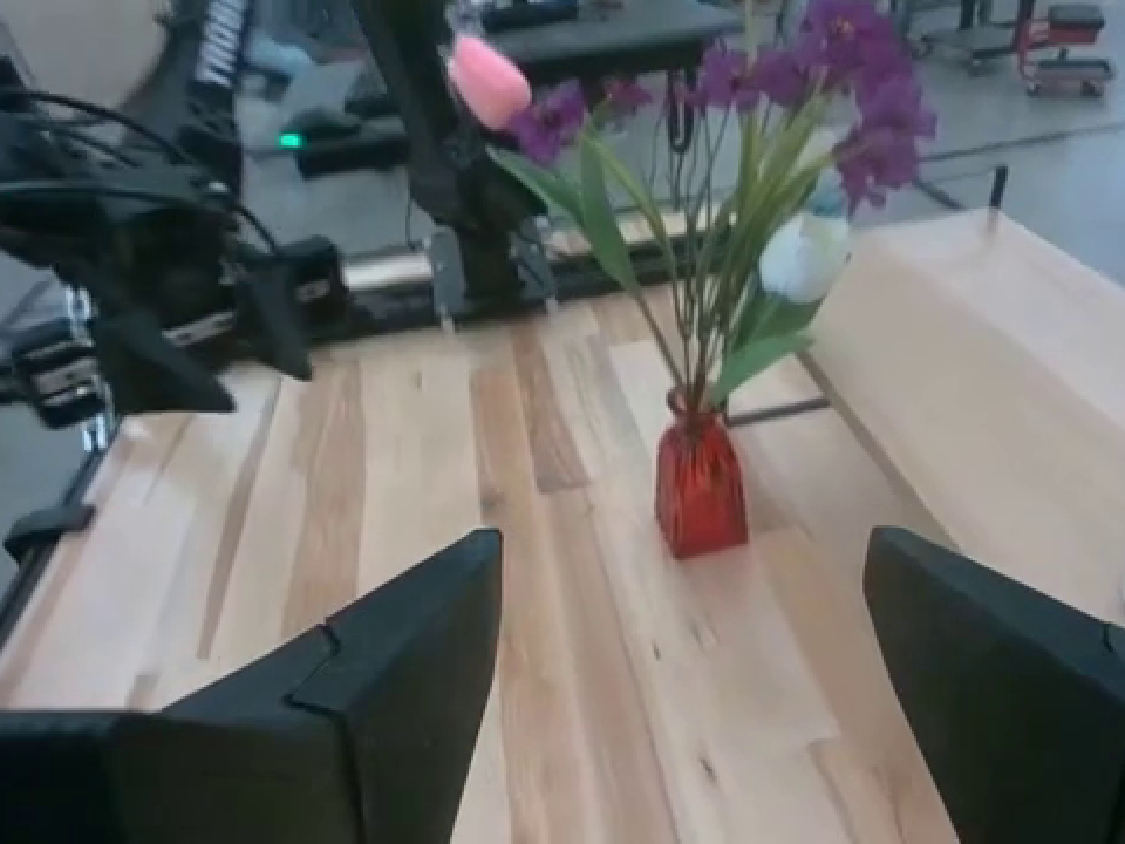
(1) What does the red vase measure across?
a. 111mm
b. 234mm
c. 25mm
d. 53mm
Solution: d. 53mm
(2) camera to the red vase distance pls
a. 251mm
b. 483mm
c. 932mm
Solution: b. 483mm
